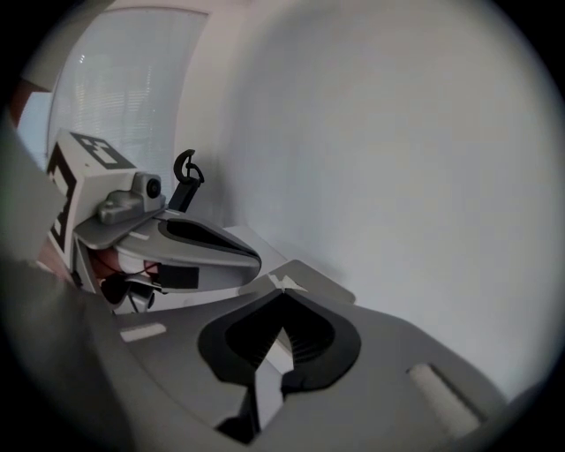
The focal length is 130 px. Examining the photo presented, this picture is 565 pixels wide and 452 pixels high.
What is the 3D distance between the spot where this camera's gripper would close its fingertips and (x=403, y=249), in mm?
245

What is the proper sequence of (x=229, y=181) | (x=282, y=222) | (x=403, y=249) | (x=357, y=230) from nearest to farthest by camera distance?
(x=403, y=249)
(x=357, y=230)
(x=282, y=222)
(x=229, y=181)

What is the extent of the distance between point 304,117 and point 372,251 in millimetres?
356

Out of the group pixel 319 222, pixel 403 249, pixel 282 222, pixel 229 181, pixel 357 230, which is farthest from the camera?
pixel 229 181

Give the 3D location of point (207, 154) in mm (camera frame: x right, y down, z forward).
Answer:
(-578, -529, 869)

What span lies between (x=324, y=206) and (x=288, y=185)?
130 mm

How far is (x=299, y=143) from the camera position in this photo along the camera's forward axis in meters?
0.317

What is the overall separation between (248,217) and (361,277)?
1.617 ft

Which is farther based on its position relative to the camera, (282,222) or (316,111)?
(282,222)

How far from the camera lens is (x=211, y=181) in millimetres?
931

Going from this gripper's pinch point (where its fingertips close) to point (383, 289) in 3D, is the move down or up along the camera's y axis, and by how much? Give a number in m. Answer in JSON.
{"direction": "down", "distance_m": 0.088}

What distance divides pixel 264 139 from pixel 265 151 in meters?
0.045

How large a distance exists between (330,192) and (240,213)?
48.2 cm

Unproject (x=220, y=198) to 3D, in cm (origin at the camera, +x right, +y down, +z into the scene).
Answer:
(-43.0, -17.0, 84.5)

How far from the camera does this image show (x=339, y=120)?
0.750ft

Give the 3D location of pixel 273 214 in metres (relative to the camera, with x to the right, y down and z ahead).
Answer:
(-0.036, -0.032, 0.456)

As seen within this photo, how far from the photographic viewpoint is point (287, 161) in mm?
361

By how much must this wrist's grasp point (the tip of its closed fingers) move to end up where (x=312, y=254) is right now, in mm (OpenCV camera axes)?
(88, 36, 261)

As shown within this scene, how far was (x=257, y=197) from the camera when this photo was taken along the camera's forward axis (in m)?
0.507

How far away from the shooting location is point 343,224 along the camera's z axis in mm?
279

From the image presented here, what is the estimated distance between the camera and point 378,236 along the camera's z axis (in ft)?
0.748

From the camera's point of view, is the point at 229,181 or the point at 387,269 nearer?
the point at 387,269

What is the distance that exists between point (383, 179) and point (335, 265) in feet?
0.735

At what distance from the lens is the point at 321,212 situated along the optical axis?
31.6 centimetres

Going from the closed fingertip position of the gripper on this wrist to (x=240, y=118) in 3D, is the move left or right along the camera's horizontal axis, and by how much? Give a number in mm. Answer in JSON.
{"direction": "left", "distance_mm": 193}

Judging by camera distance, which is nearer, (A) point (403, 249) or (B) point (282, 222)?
(A) point (403, 249)

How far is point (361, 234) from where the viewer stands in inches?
9.95
